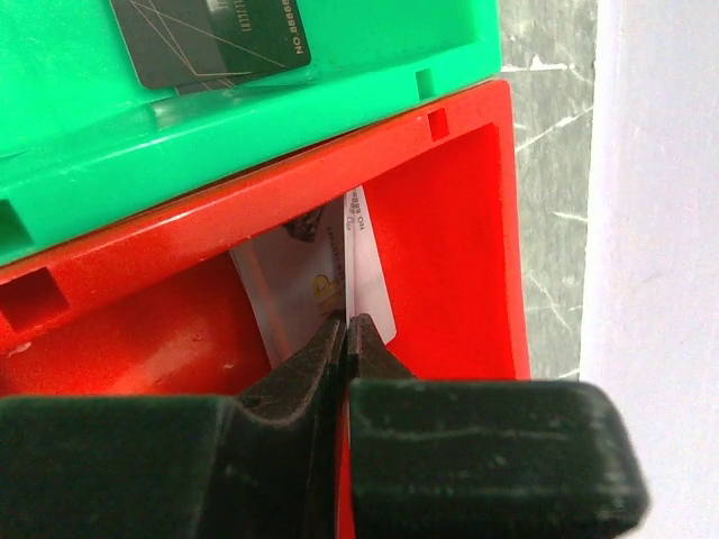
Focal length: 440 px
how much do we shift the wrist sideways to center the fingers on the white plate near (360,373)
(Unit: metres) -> I can't answer that: there isn't a white plate in the photo.
Find a pale card. Give the pixel, then the depth in metres. -> (371,286), 0.191 metres
Lateral offset direction of the green bin near (170,147) relative to the TCP: left or right? -> left
Straight-line distance, gripper fingertips to the dark card near (215,38), in metres? -> 0.101 metres
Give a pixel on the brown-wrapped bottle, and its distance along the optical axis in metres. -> The camera can't see the brown-wrapped bottle from here.
Do you have the red bin in sight? (yes/no) -> yes
